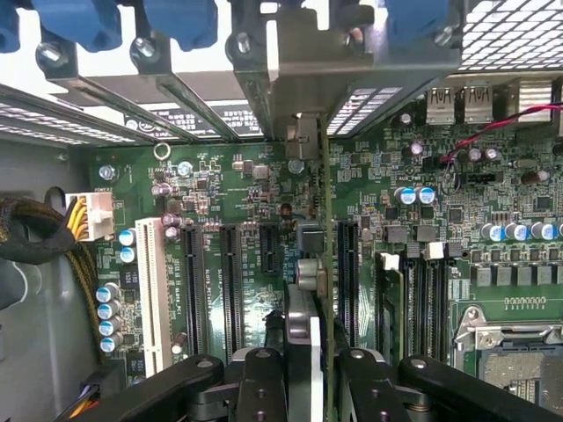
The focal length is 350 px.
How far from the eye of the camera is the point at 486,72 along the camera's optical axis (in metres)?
0.142

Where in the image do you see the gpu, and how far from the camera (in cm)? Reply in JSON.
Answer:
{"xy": [322, 264], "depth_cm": 12.8}

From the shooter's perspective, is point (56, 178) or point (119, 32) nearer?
point (119, 32)

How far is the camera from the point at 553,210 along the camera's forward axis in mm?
180

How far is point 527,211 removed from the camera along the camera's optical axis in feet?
0.590

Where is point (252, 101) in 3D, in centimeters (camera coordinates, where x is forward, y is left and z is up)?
(10.1, 0.8, 3.3)

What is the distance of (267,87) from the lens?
8.5 cm

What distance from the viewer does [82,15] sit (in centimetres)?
6.0

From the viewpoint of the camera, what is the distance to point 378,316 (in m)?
0.184

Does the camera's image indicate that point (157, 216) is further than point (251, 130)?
Yes

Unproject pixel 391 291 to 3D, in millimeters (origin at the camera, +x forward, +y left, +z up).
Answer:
(167, -53, -37)

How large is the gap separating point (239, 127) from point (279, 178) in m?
0.044

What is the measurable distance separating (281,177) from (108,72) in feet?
0.374

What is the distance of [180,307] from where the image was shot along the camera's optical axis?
0.614 feet

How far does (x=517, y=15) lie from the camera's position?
9.2 cm

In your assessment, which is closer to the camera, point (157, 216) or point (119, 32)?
point (119, 32)

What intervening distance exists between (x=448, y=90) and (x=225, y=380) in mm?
155

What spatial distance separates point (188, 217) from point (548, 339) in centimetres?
20.3

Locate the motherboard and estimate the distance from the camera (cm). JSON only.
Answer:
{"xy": [220, 188], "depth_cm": 18.3}
